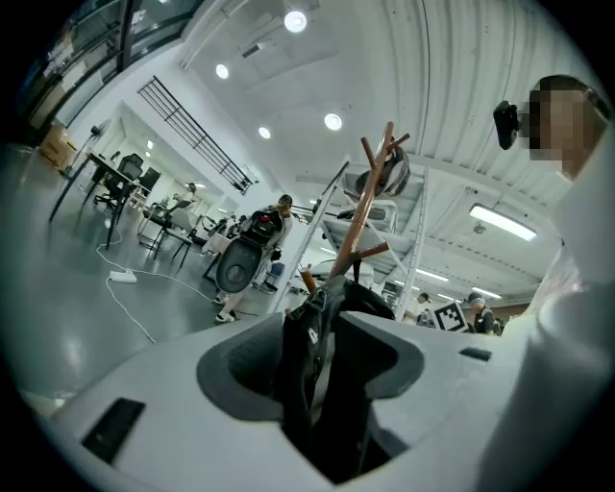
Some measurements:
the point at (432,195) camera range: 5.9 feet
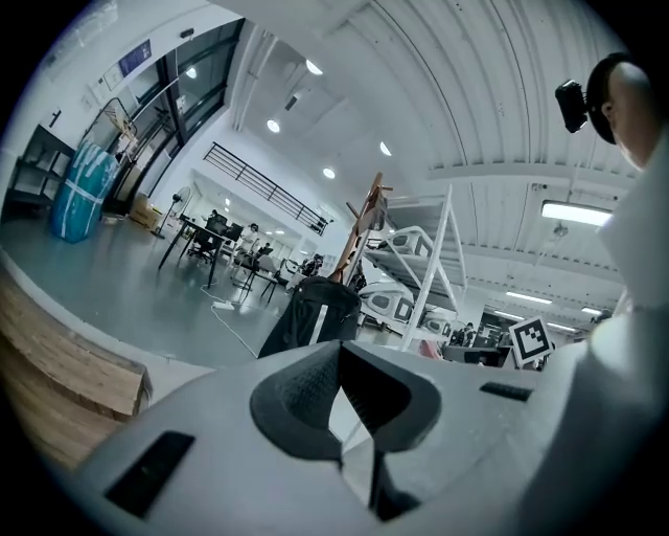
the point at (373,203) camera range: 2.4 feet
